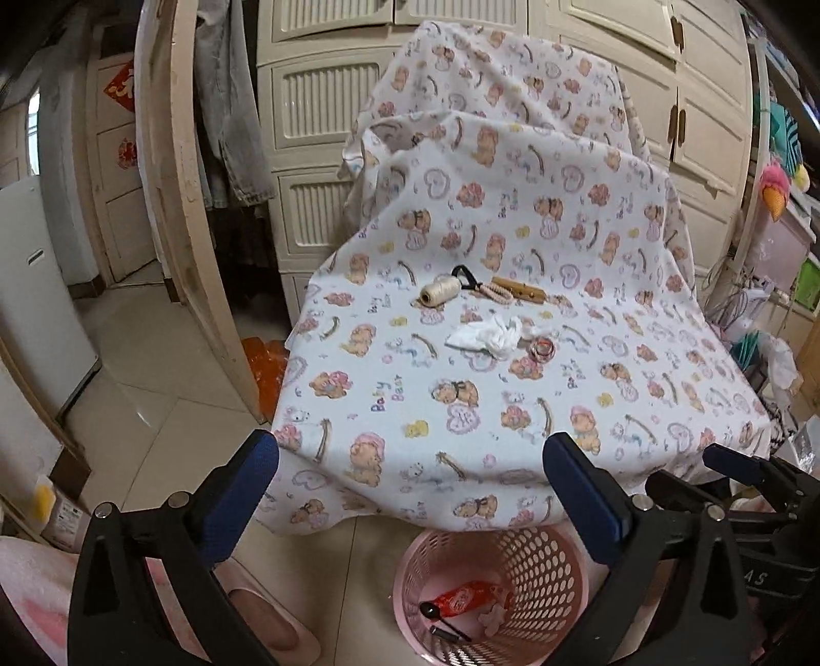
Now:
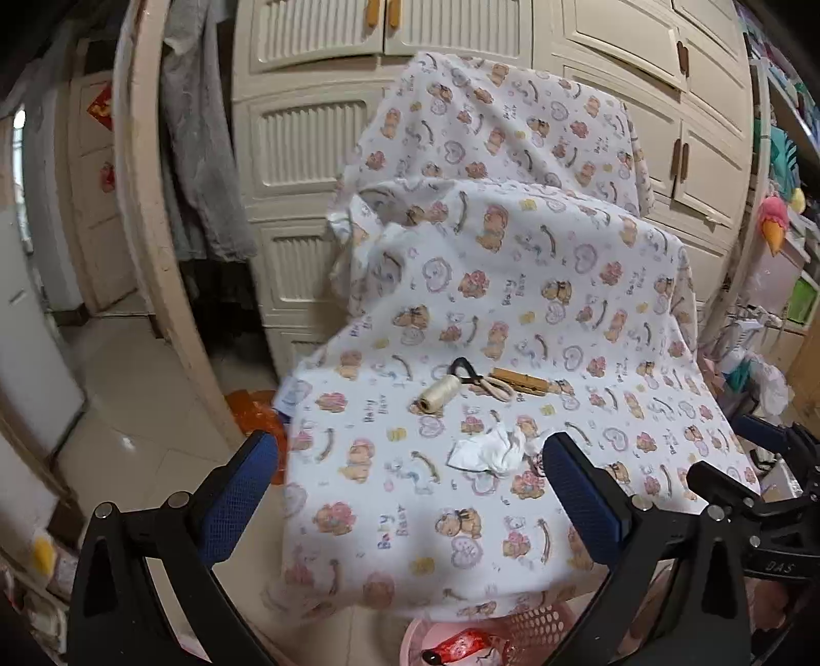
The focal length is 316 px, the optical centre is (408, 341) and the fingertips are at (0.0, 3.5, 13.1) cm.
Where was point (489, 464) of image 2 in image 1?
[486, 342]
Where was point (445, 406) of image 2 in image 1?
[446, 303]
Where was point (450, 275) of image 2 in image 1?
[449, 185]
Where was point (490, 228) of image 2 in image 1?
[483, 146]
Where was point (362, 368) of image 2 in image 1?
[370, 274]
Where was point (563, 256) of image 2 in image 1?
[551, 174]
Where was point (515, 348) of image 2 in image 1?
[513, 261]
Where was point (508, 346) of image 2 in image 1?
[506, 258]
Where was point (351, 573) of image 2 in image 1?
[341, 433]
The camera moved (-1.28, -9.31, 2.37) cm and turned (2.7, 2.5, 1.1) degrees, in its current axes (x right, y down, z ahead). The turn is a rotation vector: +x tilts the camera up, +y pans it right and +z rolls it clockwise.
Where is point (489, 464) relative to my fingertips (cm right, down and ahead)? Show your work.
Match in image 1: (486, 342)
Lens distortion: too large to triangulate
Estimated depth ≈ 25.0 cm
Right of the camera ≈ 6.9 cm
Down from the camera ≈ 10.5 cm
Offset = (right, down, depth) - fingertips = (6.9, 10.5, 25.0) - (0.0, 3.5, 13.1) = (6.9, 7.0, 11.9) cm
If I closed now, would that point be between the fingertips? no
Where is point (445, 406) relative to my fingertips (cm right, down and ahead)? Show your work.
Match in image 1: (446, 303)
Lens distortion: small
Without the rotation = (446, 303) rotated by (-2.7, -2.5, -1.1) degrees = (431, 318)
Shift in y = 318 - 406 = -88 px
Pixels from centre = 318 - 341 = -23 px
Depth = (focal length · move down - pixels from centre · move ahead) / shift = (316 · (-9.31) - (-23) · 2.37) / (-88) = (-2941.96 - (-54.51)) / (-88) = -2887.45 / (-88) = 32.8 cm
Right of the camera ≈ 4.0 cm
Down from the camera ≈ 6.9 cm
Offset = (right, down, depth) - fingertips = (4.0, 6.9, 32.8) - (0.0, 3.5, 13.1) = (4.0, 3.4, 19.7) cm
If I closed now, would that point be between the fingertips? no
